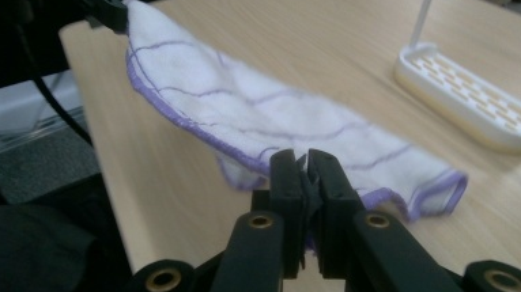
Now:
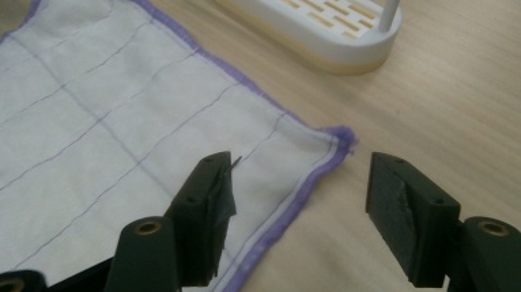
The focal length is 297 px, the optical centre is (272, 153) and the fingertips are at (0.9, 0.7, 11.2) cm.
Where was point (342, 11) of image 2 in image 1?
[502, 108]
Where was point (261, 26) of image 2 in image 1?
[437, 107]
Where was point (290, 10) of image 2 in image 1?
[462, 100]
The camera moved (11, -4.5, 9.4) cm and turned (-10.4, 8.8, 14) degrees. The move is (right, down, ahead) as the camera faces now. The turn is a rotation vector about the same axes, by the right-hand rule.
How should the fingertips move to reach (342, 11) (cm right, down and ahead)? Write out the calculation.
Same point in image 1: (502, 108)
Lens distortion: small
Corrected for the turn = (502, 108) rotated by (10.4, -8.8, -14) degrees = (425, 10)
Disparity in x = 425 - 342 = 83 px
Pixels from centre = 425 - 272 = 153 px
Depth = (focal length * move right - pixels from centre * move ahead) / disparity = (297 * 11 - 153 * 9.4) / 83 = (3267 - 1438.2) / 83 = 1828.8 / 83 = 22.0 cm
Right of the camera = (x - centre x) * depth / focal length = (342 - 272) * 22.0 / 297 = 5.2 cm
Down from the camera = (y - centre y) * depth / focal length = (11 - 153) * 22.0 / 297 = -10.5 cm
Offset = (right, down, depth) - fingertips = (5.2, -10.5, 22.0) - (0.9, 0.7, 11.2) = (4.3, -11.2, 10.8) cm
Between the fingers? no
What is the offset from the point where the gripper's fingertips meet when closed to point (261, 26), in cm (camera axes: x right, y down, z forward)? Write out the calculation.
Same point in image 1: (437, 107)
Lens distortion: small
Corrected for the turn = (437, 107) rotated by (10.4, -8.8, -14) degrees = (367, 22)
Disparity in x = 367 - 261 = 106 px
Pixels from centre = 367 - 272 = 95 px
Depth = (focal length * move right - pixels from centre * move ahead) / disparity = (297 * 11 - 95 * 9.4) / 106 = (3267 - 893) / 106 = 2374 / 106 = 22.4 cm
Right of the camera = (x - centre x) * depth / focal length = (261 - 272) * 22.4 / 297 = -0.8 cm
Down from the camera = (y - centre y) * depth / focal length = (26 - 153) * 22.4 / 297 = -9.6 cm
Offset = (right, down, depth) - fingertips = (-0.8, -9.6, 22.4) - (0.9, 0.7, 11.2) = (-1.7, -10.3, 11.2) cm
Between the fingers? no
